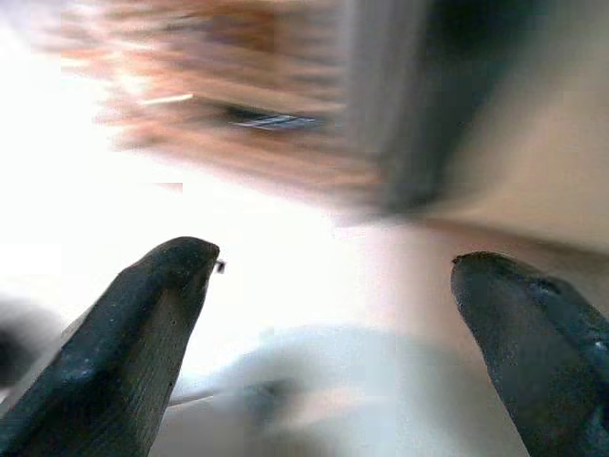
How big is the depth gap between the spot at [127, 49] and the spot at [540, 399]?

Approx. 73.3 centimetres.

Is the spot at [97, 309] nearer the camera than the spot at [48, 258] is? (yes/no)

Yes.

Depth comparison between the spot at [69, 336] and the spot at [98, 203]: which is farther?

The spot at [98, 203].

